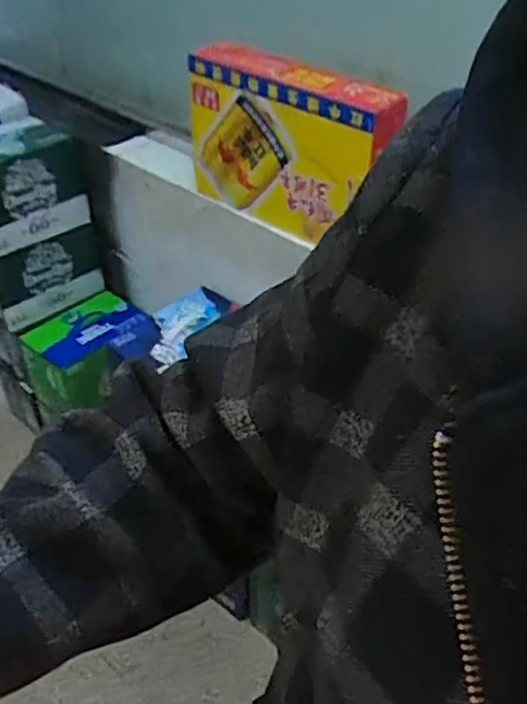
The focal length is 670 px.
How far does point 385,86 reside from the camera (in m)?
1.054

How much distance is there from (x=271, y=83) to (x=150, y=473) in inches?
35.88

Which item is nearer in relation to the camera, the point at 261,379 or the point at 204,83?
the point at 261,379

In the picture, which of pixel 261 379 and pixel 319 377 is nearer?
pixel 319 377

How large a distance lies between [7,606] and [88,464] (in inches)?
3.17

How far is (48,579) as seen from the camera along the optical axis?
0.303m

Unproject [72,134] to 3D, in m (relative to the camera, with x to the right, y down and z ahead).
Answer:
(-0.494, -0.561, 1.761)

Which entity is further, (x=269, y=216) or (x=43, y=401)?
(x=43, y=401)

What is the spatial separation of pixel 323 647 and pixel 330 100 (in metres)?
0.964

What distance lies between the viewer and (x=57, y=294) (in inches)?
69.07

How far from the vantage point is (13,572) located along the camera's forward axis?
0.969 feet

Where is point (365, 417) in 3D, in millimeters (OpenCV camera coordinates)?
(42, 27, 273)

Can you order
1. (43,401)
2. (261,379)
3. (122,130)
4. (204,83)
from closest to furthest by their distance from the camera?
(261,379) < (204,83) < (43,401) < (122,130)

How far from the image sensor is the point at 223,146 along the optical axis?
1.221 m

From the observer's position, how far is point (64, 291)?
176.6 cm

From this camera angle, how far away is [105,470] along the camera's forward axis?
1.130ft

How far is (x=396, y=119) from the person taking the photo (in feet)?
3.342

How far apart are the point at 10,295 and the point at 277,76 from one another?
2.996 feet

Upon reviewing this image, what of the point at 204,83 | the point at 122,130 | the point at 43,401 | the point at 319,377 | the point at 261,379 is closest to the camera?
the point at 319,377

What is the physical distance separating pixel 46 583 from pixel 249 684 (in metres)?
1.216

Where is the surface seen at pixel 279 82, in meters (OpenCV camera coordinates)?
(0.026, -0.437, 1.103)

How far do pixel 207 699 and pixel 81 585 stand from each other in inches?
46.41

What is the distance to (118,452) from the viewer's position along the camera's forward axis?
349mm
